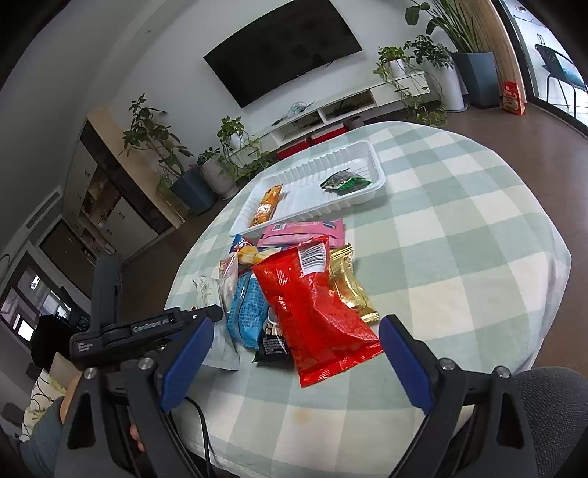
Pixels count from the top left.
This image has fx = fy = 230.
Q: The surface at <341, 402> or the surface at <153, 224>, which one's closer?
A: surface at <341, 402>
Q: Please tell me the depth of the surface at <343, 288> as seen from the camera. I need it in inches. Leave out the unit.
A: 8.1
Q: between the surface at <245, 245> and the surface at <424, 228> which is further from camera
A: surface at <245, 245>
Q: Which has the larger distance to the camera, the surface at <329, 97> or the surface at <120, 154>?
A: surface at <120, 154>
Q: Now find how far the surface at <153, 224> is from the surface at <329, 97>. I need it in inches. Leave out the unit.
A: 116.9
